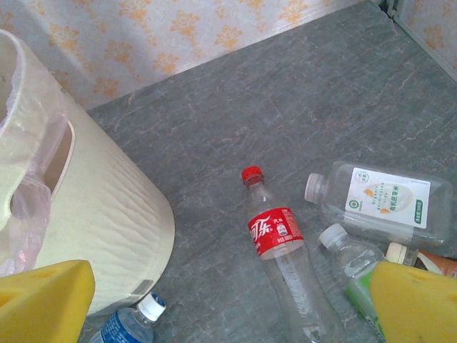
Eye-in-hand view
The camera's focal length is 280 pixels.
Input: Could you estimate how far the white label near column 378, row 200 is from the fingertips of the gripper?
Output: about 30.2 centimetres
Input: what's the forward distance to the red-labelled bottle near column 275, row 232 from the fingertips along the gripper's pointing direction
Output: about 20.2 centimetres
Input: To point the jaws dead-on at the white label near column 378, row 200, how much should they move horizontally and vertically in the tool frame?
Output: right by 17.8 centimetres; down by 10.9 centimetres
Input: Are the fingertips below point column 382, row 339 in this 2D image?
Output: no
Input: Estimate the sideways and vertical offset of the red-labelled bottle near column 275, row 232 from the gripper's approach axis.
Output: right by 5.3 centimetres; down by 14.5 centimetres
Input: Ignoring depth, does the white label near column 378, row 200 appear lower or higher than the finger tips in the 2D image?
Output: higher
